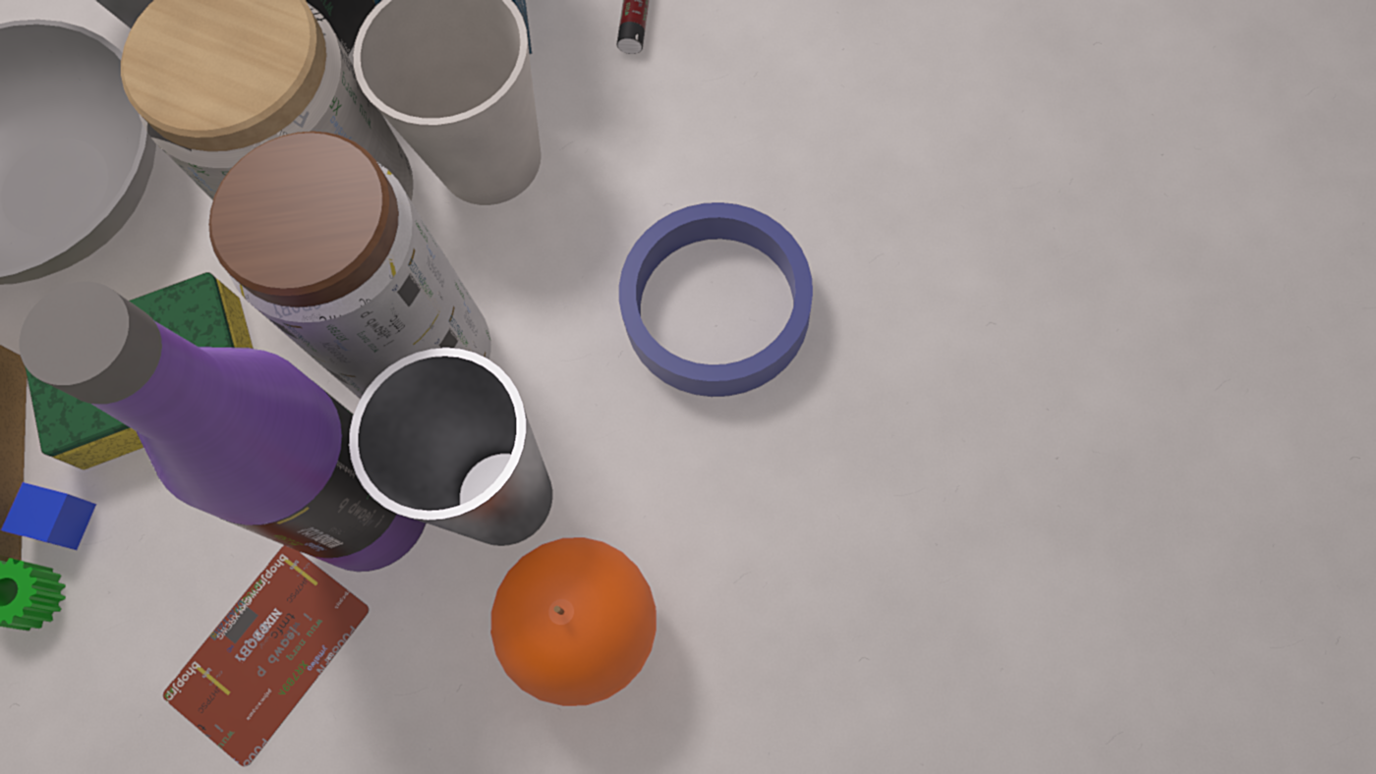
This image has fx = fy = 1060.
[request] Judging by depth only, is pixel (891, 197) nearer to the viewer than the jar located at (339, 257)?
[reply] no
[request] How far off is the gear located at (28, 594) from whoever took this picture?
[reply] Around 47.8 cm.
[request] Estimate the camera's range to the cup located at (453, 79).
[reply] Roughly 53.6 cm from the viewpoint.
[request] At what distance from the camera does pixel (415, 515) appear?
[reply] Approximately 38.5 cm.
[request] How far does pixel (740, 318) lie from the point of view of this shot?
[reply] Pixel (740, 318) sits about 52.4 cm away.
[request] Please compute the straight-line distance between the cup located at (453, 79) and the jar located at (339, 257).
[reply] The distance is about 19.5 cm.
